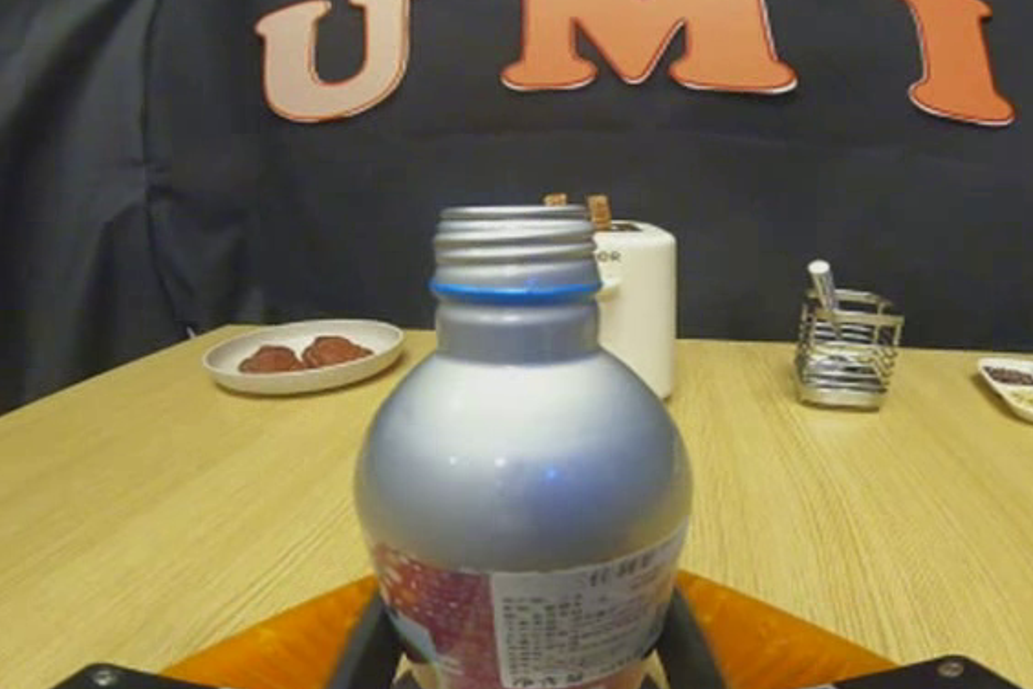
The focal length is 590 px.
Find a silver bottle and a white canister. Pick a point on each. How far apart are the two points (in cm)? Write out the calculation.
Silver bottle: at (522, 466), depth ≈ 9.6 cm
White canister: at (629, 246), depth ≈ 46.1 cm
Gap in the image plane ≈ 15.7 cm
Depth gap = 46.1 − 9.6 = 36.5 cm
Distance = √(gap in the image plane² + depth gap²) = √(15.7² + 36.5²) = 39.7 cm
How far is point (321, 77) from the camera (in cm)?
78.3
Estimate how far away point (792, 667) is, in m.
0.090
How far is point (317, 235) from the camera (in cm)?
86.3
